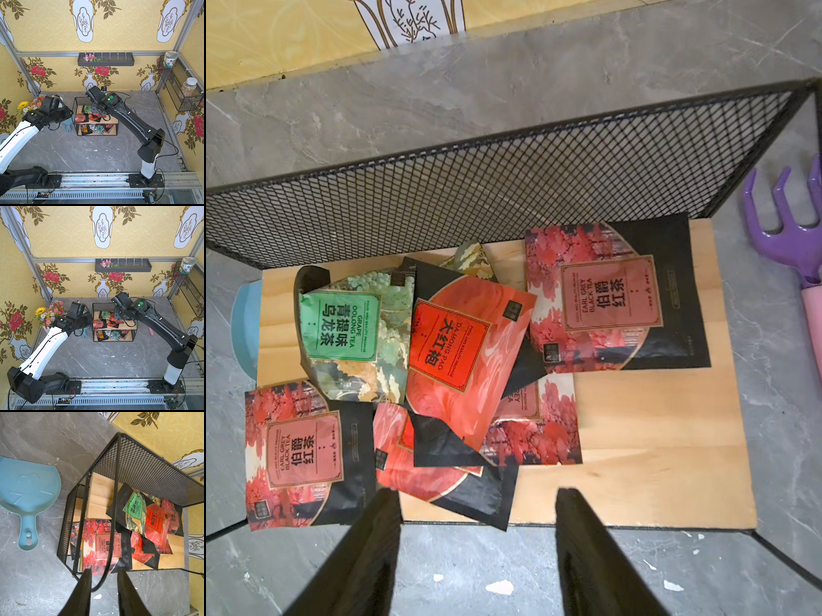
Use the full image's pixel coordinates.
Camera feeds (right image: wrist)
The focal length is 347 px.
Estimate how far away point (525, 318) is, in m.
0.192
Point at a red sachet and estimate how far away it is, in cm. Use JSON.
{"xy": [426, 480], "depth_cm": 19.8}
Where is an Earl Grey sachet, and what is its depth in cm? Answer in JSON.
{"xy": [304, 453], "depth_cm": 21.4}
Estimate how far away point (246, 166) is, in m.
0.473
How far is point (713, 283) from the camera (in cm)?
19.0
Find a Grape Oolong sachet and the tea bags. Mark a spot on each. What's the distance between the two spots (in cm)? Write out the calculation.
Grape Oolong sachet: at (342, 325), depth ≈ 20.5 cm
Tea bags: at (609, 298), depth ≈ 19.7 cm
Difference in the image plane ≈ 15.5 cm
Depth difference = 20.5 − 19.7 = 0.8 cm
Distance = √(difference in the image plane² + depth difference²) = √(15.5² + 0.8²) = 15.5 cm
